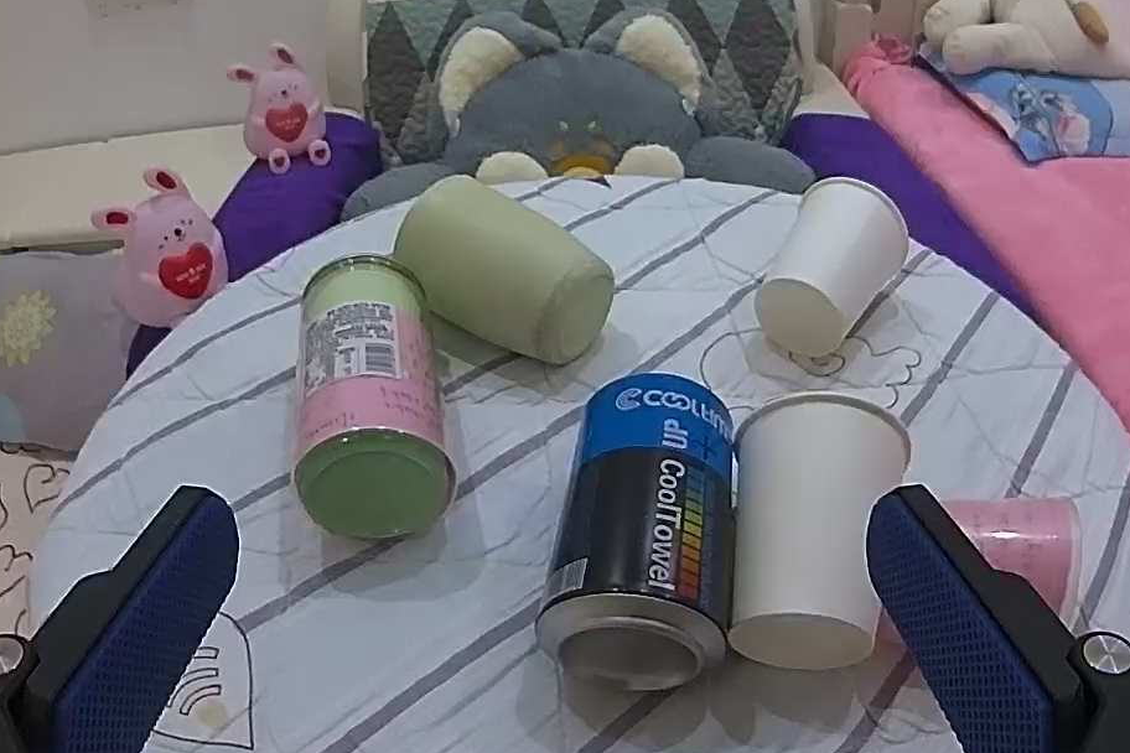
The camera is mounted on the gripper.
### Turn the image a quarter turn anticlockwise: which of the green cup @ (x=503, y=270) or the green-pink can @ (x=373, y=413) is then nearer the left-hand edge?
The green cup.

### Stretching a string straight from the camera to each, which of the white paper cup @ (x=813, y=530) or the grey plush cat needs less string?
The white paper cup.

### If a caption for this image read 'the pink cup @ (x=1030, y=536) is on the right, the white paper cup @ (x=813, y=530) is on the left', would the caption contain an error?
No.

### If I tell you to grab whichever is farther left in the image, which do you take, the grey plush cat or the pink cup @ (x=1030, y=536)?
The grey plush cat.

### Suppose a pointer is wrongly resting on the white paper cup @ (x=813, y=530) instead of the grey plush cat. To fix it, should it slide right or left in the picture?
Left.

